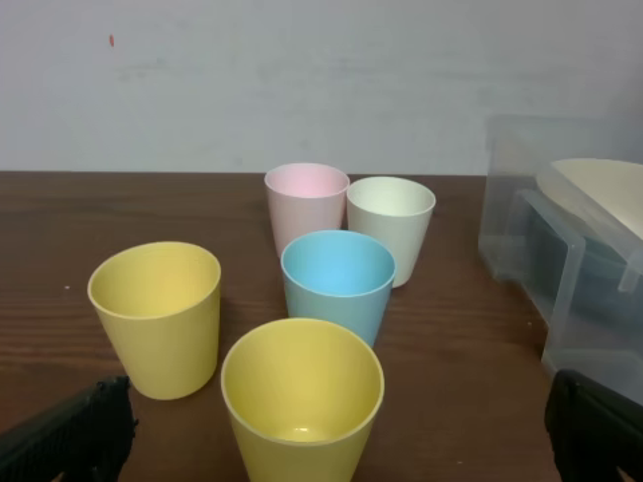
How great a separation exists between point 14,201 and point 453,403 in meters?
0.528

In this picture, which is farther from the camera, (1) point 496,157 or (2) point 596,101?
(2) point 596,101

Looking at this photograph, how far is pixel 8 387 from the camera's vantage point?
11.66 inches

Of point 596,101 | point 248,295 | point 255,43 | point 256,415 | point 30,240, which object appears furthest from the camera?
point 596,101

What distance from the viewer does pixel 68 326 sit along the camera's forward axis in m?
0.347

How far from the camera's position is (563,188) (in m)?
0.290

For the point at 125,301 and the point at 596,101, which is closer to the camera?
the point at 125,301

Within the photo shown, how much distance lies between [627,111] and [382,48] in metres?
0.348

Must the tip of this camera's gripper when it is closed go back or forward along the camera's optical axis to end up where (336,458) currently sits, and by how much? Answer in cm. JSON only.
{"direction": "forward", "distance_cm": 9.4}

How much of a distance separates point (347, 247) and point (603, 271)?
0.163 meters

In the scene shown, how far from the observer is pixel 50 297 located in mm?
374

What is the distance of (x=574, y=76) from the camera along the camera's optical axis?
544 mm

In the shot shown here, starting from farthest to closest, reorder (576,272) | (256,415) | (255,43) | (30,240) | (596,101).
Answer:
1. (596,101)
2. (255,43)
3. (30,240)
4. (576,272)
5. (256,415)

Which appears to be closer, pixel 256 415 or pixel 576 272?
pixel 256 415

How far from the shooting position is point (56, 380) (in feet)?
0.989

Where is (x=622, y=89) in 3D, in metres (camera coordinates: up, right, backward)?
(0.199, 0.394, -0.554)

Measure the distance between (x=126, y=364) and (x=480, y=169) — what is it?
516mm

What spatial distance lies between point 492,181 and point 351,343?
0.248m

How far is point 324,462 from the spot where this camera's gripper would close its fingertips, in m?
0.109

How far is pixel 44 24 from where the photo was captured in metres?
0.495

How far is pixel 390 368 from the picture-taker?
0.319 metres

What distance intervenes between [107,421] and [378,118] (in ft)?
1.740

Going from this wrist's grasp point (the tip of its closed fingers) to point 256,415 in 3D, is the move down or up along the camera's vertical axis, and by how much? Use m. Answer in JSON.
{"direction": "down", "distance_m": 0.065}

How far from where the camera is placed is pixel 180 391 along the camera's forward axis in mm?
283

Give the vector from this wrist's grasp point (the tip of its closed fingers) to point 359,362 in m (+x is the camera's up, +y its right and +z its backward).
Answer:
(-0.029, 0.018, -0.129)

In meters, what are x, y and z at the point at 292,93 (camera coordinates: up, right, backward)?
(0.185, -0.035, -0.544)

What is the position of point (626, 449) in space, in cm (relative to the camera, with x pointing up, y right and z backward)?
(-3.0, 4.4, -6.2)
